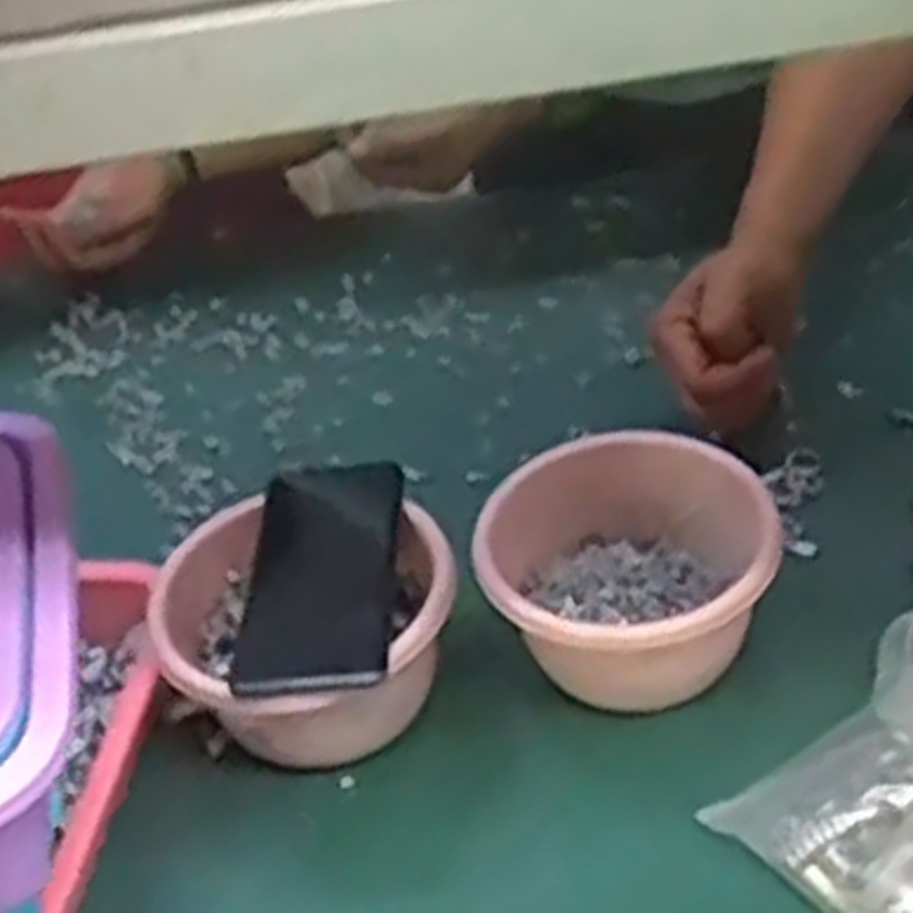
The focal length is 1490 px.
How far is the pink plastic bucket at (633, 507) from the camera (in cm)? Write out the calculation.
Edge pixels: (470, 553), (783, 553)
Real size parallel to the image plane ~ 16.1 cm
Size in the image = 783 - 470 = 313 px
Distance from the camera = focal length * real size / size in the image = 1490 * 16.1 / 313 = 76.6 cm
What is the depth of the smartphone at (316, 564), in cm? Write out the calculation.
Edge pixels: (336, 465), (305, 693)
Real size parallel to the image plane ~ 11.3 cm
Size in the image = sqrt((336 - 305)**2 + (693 - 465)**2) = 230 px
Distance from the camera = focal length * real size / size in the image = 1490 * 11.3 / 230 = 73.2 cm
